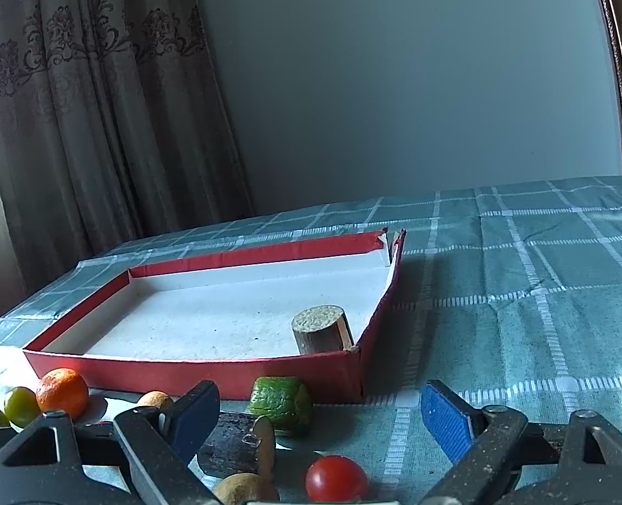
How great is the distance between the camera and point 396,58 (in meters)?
1.035

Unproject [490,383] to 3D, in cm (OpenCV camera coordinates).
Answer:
(9.6, 6.9, 19.8)

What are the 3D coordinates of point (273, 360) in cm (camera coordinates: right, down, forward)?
(-2.0, 5.7, 21.3)

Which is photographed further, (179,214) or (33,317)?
(179,214)

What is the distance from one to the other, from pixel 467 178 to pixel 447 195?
0.540 meters

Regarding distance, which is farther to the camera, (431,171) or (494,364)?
(431,171)

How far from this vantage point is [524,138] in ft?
3.054

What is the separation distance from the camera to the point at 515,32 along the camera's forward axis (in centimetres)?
83.4

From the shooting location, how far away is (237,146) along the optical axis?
4.661ft

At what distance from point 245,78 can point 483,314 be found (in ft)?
4.154

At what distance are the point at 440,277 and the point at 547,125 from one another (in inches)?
31.98

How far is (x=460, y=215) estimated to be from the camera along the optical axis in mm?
480

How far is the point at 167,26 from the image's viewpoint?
1164 mm

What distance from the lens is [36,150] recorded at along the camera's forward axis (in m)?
0.890

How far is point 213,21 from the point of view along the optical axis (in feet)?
4.166

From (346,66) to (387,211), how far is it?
29.15 inches

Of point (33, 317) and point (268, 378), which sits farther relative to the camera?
point (33, 317)
